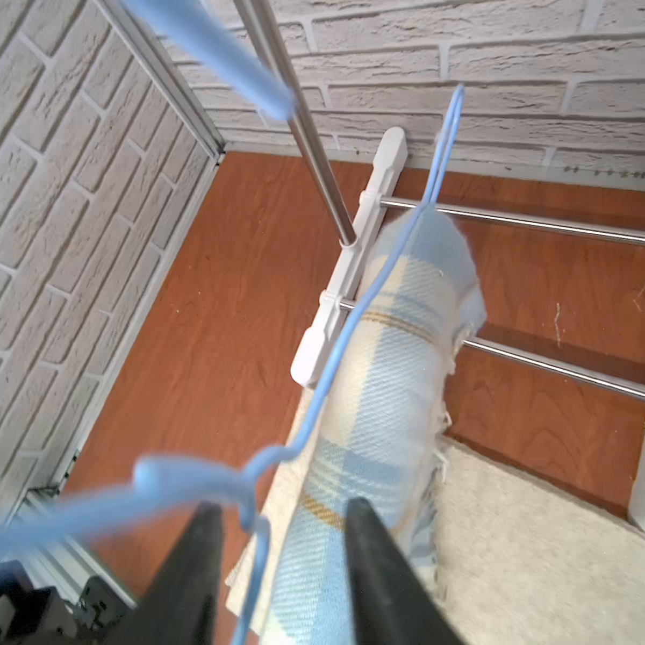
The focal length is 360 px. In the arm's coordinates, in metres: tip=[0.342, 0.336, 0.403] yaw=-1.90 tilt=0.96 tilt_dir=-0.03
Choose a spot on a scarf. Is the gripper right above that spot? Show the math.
Scarf: at (393, 345)
Where the gripper would land: (419, 503)
Offset right in the picture ~ 0.017 m (measured parallel to the ground, though from here the point appears left of the landing spot)
Offset up in the picture ~ 0.090 m
Picture right, in the arm's axes = (cos(yaw), sin(yaw)) = (cos(-1.90), sin(-1.90)) = (-0.323, -0.946)
Picture up, in the arm's axes = (-sin(yaw), cos(yaw)) = (0.946, -0.323)
Move = offset right * picture right + offset up * picture up = 0.017 * (-0.323, -0.946) + 0.090 * (0.946, -0.323) = (0.080, -0.045) m
New position = tip + move = (0.342, 0.336) + (0.080, -0.045) = (0.422, 0.291) m
Distance to move = sqrt(0.080**2 + (-0.045)**2) = 0.092 m
Lined up (within 0.02 m)? 0.092 >= 0.02, so no
